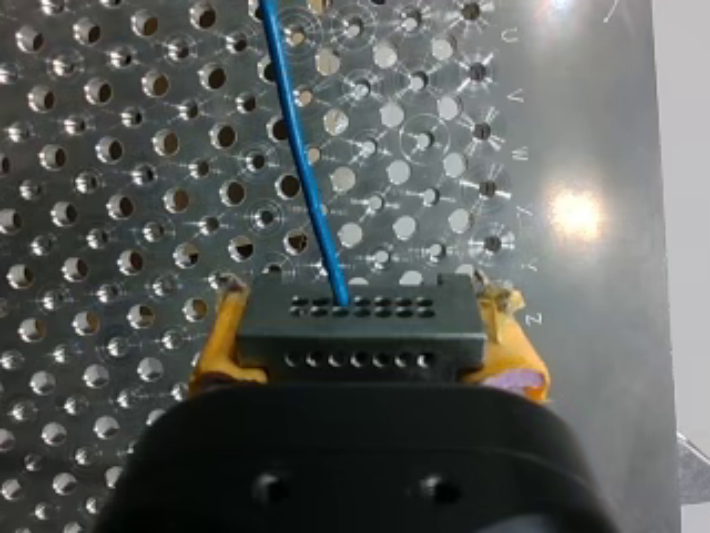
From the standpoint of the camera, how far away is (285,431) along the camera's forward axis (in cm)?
8.0

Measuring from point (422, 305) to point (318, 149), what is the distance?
0.143 m

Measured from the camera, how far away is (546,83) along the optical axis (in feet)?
0.810

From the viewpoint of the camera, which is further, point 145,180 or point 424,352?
point 145,180

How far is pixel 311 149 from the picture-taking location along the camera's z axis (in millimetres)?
252

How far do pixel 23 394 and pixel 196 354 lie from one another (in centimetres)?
7.1

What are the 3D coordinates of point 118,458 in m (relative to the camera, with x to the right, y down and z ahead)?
(-0.095, 0.077, 0.269)

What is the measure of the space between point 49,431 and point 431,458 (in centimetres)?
23.6

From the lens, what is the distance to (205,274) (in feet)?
0.849

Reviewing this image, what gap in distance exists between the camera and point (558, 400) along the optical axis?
0.263m

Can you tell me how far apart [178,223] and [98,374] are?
0.225ft

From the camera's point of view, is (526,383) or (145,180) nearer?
(526,383)

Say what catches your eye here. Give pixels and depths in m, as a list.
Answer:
- black connector (358, 338): 0.112 m

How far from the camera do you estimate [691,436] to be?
27.5 cm

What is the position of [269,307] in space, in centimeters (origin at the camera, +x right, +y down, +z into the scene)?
(-1.5, 0.7, 12.0)

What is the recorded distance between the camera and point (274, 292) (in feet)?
0.406

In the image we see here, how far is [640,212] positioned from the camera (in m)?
0.254
